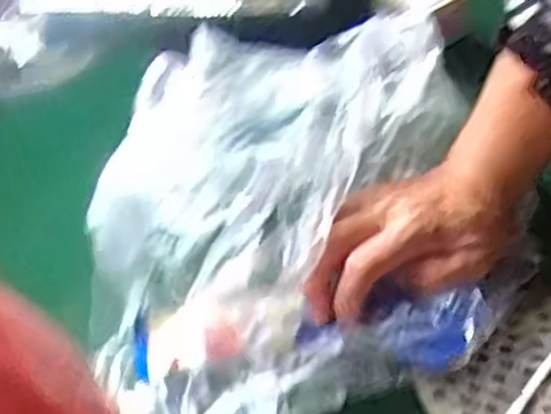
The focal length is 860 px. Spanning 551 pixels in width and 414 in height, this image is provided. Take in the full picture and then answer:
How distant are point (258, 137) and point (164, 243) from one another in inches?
3.53

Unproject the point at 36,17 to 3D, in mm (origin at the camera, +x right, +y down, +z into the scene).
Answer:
(-172, -136, 622)

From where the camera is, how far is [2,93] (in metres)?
0.610

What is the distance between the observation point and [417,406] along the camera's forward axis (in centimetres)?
45.3

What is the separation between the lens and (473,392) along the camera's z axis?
45.8cm

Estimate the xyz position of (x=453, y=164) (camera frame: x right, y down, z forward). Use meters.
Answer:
(0.101, -0.024, 0.498)

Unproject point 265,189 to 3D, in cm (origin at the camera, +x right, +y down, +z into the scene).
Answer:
(-0.6, -0.9, 46.9)

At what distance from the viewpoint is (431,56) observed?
507 millimetres

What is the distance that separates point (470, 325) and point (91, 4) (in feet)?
1.219

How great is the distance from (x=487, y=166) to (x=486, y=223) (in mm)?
32

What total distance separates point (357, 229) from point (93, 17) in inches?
10.68

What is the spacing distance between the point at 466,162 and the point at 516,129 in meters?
0.033

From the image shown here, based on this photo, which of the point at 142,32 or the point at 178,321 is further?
the point at 142,32

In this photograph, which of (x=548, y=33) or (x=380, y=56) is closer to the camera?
(x=548, y=33)

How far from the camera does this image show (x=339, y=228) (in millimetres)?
470

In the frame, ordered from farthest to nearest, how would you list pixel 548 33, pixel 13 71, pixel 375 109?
pixel 13 71 > pixel 375 109 > pixel 548 33

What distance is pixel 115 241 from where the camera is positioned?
0.471 metres

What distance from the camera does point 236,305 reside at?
1.560 feet

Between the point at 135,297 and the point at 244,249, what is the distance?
6.8 centimetres

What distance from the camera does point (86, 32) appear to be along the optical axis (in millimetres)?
614

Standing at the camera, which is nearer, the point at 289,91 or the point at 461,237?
the point at 461,237

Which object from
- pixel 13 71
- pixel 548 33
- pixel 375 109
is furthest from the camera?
pixel 13 71

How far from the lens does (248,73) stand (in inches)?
20.21
